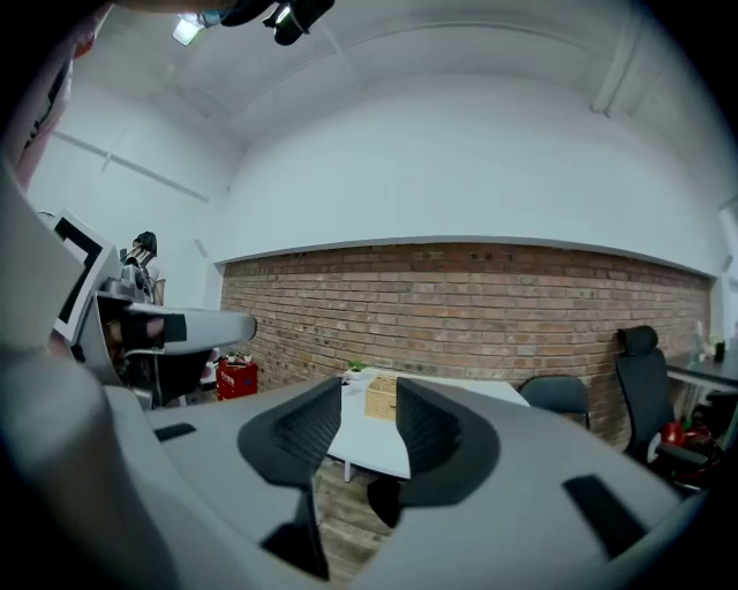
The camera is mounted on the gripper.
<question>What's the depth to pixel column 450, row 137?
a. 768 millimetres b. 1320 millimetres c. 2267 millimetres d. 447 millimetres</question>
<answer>a. 768 millimetres</answer>
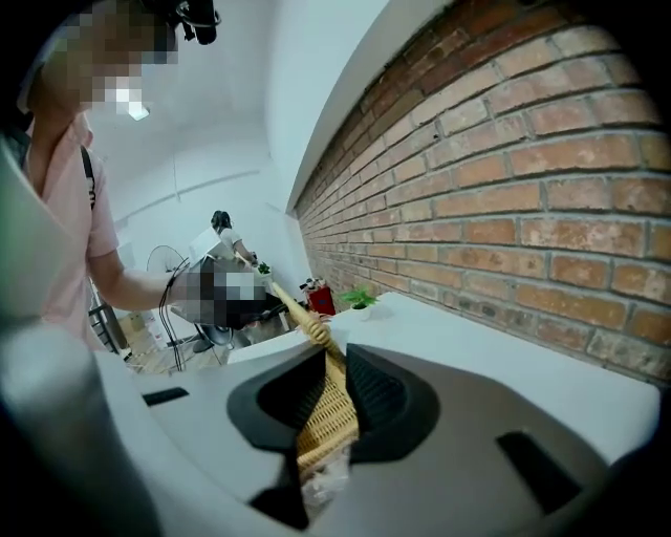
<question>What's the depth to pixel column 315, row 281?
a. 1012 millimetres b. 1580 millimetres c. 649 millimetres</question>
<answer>b. 1580 millimetres</answer>
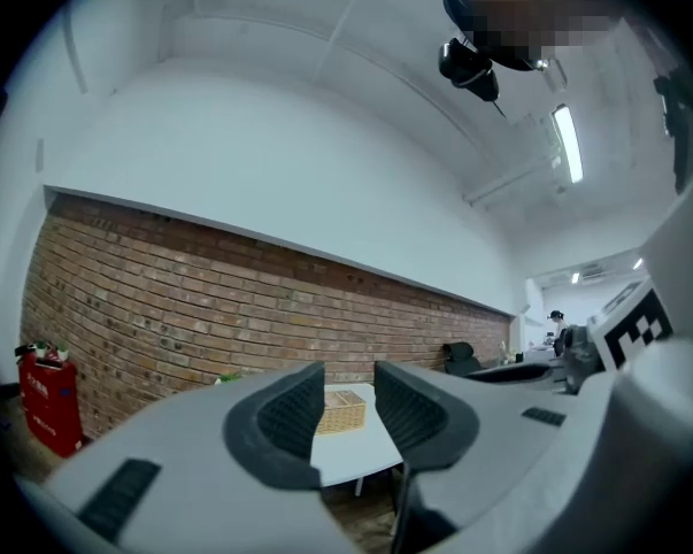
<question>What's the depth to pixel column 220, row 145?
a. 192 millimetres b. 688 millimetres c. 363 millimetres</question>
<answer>b. 688 millimetres</answer>
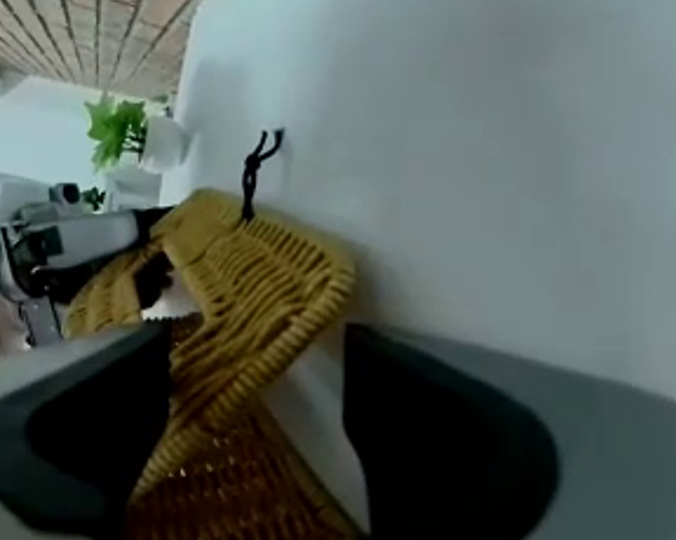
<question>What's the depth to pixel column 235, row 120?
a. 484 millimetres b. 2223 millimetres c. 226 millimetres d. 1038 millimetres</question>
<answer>c. 226 millimetres</answer>
